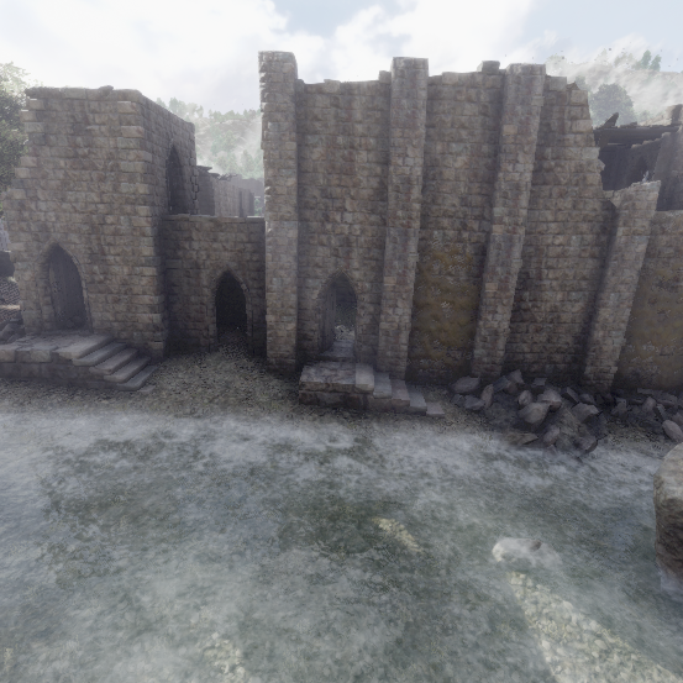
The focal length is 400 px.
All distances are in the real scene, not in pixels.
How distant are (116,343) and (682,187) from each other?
27.6 metres

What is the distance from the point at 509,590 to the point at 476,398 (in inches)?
326

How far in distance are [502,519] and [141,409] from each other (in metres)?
13.2

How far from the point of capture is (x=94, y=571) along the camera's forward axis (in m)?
9.50

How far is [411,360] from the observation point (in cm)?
1799

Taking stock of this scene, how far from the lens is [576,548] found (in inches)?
441

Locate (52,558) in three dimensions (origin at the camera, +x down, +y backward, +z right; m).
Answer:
(5.21, -9.71, -6.93)

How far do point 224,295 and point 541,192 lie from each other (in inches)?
631

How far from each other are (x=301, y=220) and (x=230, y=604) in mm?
13265

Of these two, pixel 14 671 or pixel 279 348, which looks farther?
pixel 279 348

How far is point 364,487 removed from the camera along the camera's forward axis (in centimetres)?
1278

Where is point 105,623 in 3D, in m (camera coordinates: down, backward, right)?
(5.84, -8.42, -4.90)

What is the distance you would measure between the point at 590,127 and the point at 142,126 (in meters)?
17.5

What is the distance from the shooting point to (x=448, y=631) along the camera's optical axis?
8797 mm

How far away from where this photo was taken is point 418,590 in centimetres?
965

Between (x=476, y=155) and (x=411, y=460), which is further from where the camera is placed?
(x=476, y=155)

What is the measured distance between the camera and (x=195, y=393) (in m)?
16.4

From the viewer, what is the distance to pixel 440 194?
15.9 metres

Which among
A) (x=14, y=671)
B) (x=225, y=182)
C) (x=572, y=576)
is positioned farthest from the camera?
(x=225, y=182)

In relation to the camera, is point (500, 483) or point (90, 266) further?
point (90, 266)

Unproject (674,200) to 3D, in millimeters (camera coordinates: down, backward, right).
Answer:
(-7031, -19311, 16611)

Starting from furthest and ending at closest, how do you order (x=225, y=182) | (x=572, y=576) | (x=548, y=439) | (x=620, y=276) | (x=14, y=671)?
(x=225, y=182) > (x=620, y=276) > (x=548, y=439) > (x=572, y=576) > (x=14, y=671)

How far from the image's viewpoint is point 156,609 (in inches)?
339
